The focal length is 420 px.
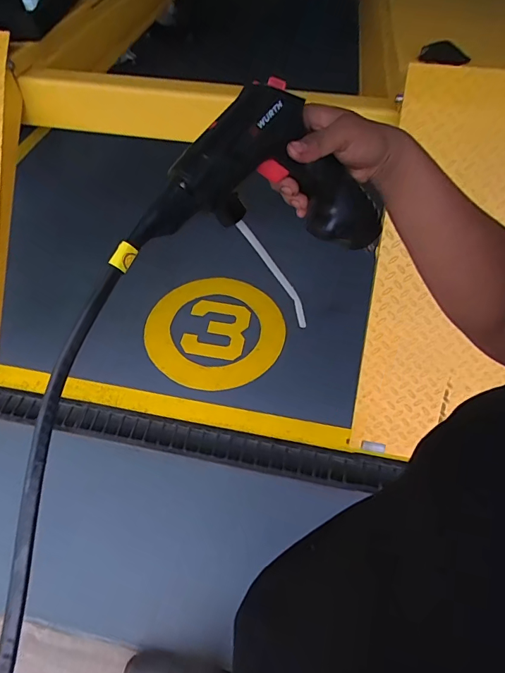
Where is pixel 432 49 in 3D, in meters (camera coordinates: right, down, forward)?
(0.439, -0.703, 1.018)

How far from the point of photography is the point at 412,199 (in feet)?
1.448

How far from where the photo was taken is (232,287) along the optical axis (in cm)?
188.3

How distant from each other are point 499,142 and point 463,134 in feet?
0.253

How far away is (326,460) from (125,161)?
3.943 ft

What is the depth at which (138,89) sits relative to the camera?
41.26 inches

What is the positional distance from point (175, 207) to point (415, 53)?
1033 mm

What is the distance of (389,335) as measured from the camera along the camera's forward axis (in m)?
1.054

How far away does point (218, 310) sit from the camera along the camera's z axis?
74.00 inches

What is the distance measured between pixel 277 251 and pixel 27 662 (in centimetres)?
135.6

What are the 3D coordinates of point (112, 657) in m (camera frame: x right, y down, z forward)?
(-0.378, 0.862, 1.164)

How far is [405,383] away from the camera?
1084 mm

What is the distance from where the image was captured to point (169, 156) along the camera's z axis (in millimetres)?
1213

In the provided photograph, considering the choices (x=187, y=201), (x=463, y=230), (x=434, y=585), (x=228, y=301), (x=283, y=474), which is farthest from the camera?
(x=228, y=301)

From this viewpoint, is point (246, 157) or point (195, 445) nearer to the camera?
point (246, 157)

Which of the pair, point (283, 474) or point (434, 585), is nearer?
point (434, 585)

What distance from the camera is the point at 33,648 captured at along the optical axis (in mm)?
1124

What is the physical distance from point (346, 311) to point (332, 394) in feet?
1.308

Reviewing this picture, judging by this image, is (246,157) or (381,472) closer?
(246,157)

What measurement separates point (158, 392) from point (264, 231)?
2.435 feet

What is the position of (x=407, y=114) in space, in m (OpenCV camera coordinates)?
(0.353, -0.509, 0.956)

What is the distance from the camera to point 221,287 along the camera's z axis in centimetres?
189.3

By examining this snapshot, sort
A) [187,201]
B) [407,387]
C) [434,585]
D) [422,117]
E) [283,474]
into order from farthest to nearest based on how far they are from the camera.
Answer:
[283,474]
[407,387]
[422,117]
[434,585]
[187,201]
